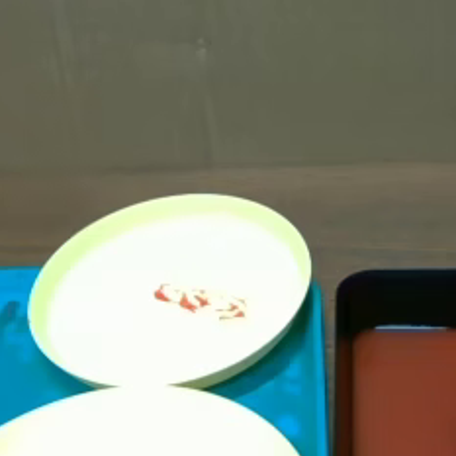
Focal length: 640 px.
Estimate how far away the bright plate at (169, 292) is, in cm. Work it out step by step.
True span ≈ 18.1 cm
Opposite edges: (32, 290), (306, 290)
Span in pixels = 306 - 32 = 274 px
Distance = focal length * true span / span in pixels = 640 * 18.1 / 274 = 42.3 cm
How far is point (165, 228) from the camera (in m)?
0.485
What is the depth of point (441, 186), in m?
0.561
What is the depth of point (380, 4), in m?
0.565
